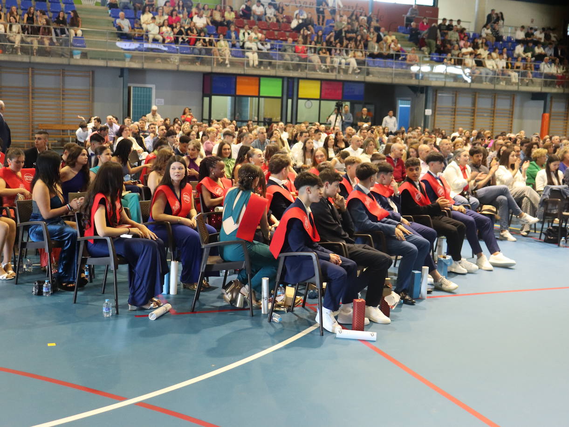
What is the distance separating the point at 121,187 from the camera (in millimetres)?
4785

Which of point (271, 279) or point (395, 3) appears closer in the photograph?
point (271, 279)

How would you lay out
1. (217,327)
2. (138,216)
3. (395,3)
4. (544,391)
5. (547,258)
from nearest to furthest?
(544,391)
(217,327)
(138,216)
(547,258)
(395,3)

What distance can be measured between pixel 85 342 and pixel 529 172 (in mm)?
7203

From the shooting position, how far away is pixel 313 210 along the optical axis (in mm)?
4856

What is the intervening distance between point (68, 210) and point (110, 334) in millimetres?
1583

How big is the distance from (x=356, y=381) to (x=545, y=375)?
1228mm

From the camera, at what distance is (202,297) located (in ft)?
17.0

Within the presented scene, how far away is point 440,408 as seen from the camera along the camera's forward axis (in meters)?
3.20

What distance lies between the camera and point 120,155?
6.57m

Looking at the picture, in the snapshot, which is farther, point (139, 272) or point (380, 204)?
point (380, 204)

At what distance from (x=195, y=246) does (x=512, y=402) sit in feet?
9.45

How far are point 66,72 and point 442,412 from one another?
15656mm

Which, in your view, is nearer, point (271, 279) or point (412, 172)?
point (271, 279)

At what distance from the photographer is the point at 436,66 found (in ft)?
60.1

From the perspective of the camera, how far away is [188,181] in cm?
711

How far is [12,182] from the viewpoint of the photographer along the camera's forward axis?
5774mm

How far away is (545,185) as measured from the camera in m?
8.55

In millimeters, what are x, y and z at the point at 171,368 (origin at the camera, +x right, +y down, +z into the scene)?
(-701, 959, 3594)

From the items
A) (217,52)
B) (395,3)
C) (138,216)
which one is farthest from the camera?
(395,3)

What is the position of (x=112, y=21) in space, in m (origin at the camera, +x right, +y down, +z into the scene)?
(-5.10, -5.70, 17.20)

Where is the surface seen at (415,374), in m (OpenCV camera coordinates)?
(0.82, 1.01, 3.66)

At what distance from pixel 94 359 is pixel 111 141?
8803 millimetres
